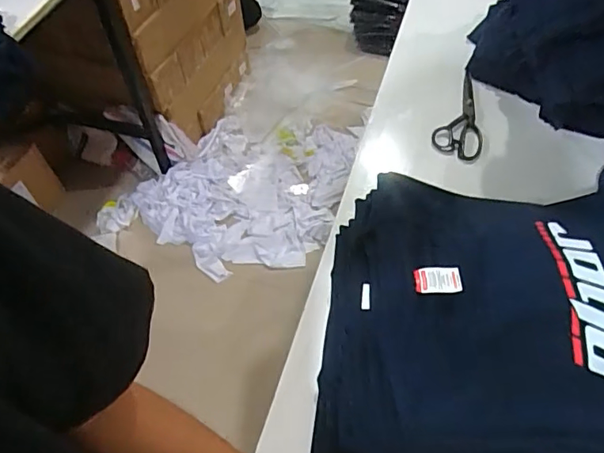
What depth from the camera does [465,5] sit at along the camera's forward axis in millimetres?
1029

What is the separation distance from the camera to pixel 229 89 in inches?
87.60

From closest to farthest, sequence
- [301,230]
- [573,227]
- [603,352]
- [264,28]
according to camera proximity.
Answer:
[603,352], [573,227], [301,230], [264,28]

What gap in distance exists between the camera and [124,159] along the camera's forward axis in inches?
80.79

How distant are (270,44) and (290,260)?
1.413 meters

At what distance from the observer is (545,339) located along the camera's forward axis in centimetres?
51.2

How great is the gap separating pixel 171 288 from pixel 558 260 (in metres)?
1.419

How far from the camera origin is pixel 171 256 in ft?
5.958

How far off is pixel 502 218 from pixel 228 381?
47.20 inches

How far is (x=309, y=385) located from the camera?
24.88 inches

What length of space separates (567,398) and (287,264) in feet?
4.257

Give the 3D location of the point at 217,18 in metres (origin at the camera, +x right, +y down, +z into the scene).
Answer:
(-0.335, -0.821, 2.024)

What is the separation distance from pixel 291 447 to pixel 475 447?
0.202m

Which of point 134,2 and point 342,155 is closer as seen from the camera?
point 134,2

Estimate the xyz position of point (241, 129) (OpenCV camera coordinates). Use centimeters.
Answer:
(-26.2, -41.7, 219.9)

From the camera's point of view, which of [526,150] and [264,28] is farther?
[264,28]

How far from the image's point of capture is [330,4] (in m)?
2.698

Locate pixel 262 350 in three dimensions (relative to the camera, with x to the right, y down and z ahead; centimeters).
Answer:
(-12.5, 39.2, 161.7)

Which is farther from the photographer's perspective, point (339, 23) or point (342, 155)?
point (339, 23)

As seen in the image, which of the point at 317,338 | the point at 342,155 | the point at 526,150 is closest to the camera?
the point at 317,338

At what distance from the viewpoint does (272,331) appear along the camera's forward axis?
5.394ft

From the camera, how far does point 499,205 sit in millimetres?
633

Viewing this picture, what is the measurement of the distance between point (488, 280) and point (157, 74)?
1472 mm
